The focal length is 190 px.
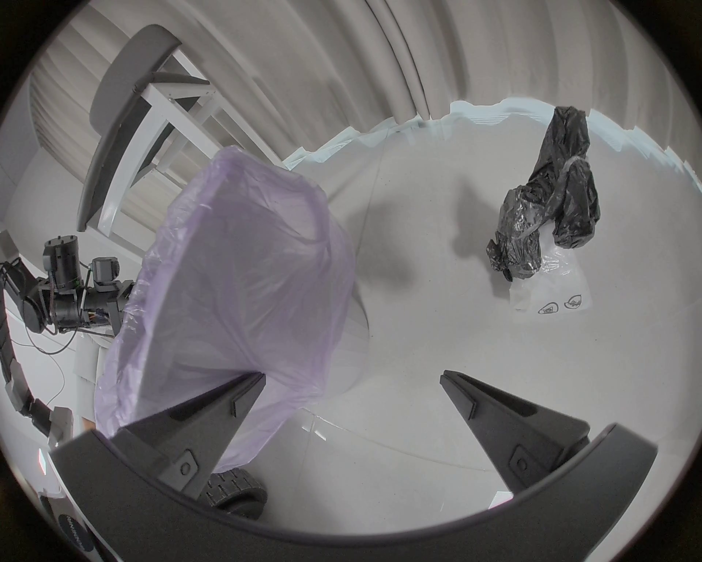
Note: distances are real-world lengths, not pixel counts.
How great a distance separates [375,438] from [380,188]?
17.11 inches

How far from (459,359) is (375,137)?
60.2 centimetres

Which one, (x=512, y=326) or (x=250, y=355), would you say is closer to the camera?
(x=250, y=355)

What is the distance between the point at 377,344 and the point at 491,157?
412 millimetres

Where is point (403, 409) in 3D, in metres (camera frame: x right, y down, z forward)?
(0.065, 0.158, 0.200)

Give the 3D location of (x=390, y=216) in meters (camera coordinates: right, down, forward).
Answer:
(0.073, -0.117, 0.332)

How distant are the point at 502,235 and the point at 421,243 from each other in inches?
5.37

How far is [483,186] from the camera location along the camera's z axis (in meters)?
0.27

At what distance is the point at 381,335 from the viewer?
0.26 metres

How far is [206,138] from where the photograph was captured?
8.54 inches

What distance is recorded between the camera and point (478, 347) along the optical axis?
0.621ft

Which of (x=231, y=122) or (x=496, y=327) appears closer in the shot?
(x=496, y=327)

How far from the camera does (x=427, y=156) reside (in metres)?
0.35

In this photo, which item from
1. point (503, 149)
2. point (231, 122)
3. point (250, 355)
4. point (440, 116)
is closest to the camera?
point (250, 355)

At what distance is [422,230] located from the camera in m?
0.29

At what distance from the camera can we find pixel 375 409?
8.48 inches

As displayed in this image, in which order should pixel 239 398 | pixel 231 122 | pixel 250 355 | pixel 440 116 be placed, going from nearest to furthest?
pixel 239 398, pixel 250 355, pixel 440 116, pixel 231 122

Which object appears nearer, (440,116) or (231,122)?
(440,116)

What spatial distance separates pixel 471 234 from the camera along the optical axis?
0.25 meters

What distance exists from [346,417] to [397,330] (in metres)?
0.14

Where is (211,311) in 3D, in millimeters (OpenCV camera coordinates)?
(-59, 13, 68)

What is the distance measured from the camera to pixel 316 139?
53.7 centimetres

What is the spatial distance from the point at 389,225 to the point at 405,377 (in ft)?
0.80
